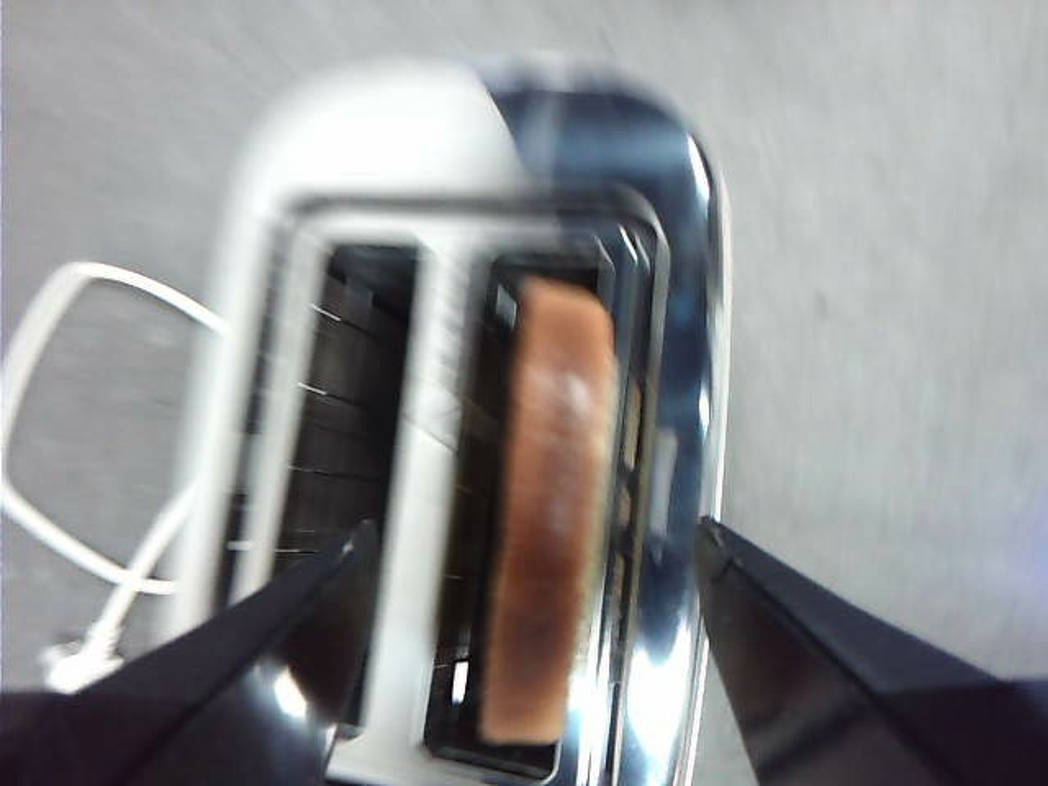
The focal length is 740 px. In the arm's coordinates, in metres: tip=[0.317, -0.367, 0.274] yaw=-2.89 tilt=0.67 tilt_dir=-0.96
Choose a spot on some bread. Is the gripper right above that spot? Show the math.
Bread: pixel (549, 492)
Spot straight below the gripper: (605, 559)
Gap right in the image ≈ -0.013 m
Gap up in the image ≈ 0.018 m
Image right, in the arm's axes = (cos(yaw), sin(yaw)) = (cos(-2.89), sin(-2.89)) = (-0.969, -0.249)
Image up, in the arm's axes = (-sin(yaw), cos(yaw)) = (0.249, -0.969)
Move = gap right * image right + gap up * image up = -0.013 * (-0.969, -0.249) + 0.018 * (0.249, -0.969) = (0.017, -0.014) m
Target = tip + move = (0.317, -0.367) + (0.017, -0.014) = (0.334, -0.381) m
Length of the move = sqrt(0.017^2 + (-0.014)^2) = 0.022 m
Lined up (within 0.02 m)? 0.022 >= 0.02, so no
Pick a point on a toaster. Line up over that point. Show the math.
Toaster: pixel (359, 164)
Spot straight below the gripper: (605, 559)
Gap right in the image ≈ -0.074 m
Gap up in the image ≈ 0.125 m
Image right, in the arm's axes = (cos(yaw), sin(yaw)) = (cos(-2.89), sin(-2.89)) = (-0.969, -0.249)
Image up, in the arm's axes = (-sin(yaw), cos(yaw)) = (0.249, -0.969)
Move = gap right * image right + gap up * image up = -0.074 * (-0.969, -0.249) + 0.125 * (0.249, -0.969) = (0.103, -0.103) m
Target = tip + move = (0.317, -0.367) + (0.103, -0.103) = (0.420, -0.470) m
Length of the move = sqrt(0.103^2 + (-0.103)^2) = 0.146 m
Already lined up (within 0.02 m)? 0.146 >= 0.02, so no
